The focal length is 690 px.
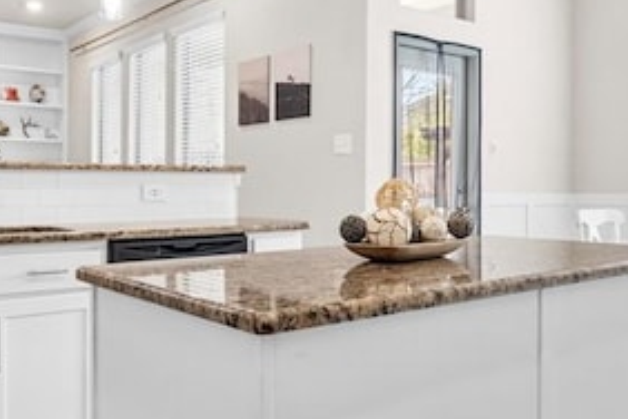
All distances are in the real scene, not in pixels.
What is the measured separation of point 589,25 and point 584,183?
4.03 feet

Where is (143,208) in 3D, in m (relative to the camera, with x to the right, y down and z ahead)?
(-0.85, -0.01, 3.35)

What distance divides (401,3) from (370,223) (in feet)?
10.4

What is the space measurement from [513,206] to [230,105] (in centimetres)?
221

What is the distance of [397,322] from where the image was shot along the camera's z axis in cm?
113

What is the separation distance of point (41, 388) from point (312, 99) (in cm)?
256

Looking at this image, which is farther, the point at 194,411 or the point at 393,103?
the point at 393,103

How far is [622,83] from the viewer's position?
208 inches

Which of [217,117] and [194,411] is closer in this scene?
[194,411]

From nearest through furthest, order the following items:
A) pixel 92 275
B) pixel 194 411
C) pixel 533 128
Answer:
pixel 194 411 < pixel 92 275 < pixel 533 128

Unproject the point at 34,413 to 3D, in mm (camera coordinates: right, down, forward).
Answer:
(-1003, 729, 2417)

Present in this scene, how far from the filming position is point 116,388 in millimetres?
1325

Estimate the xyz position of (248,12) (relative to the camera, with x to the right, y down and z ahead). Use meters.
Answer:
(-0.48, -1.42, 4.92)

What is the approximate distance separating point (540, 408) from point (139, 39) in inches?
228

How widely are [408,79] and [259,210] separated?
4.55ft

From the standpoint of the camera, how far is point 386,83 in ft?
13.5

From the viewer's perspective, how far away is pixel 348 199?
4.14 m

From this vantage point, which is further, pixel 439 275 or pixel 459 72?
pixel 459 72

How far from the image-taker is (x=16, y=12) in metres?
7.15

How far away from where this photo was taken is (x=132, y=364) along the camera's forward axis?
127 centimetres

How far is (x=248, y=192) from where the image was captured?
5007 millimetres

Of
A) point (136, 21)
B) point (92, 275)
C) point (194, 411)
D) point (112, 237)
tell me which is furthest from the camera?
point (136, 21)

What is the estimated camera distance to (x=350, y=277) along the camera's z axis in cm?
133
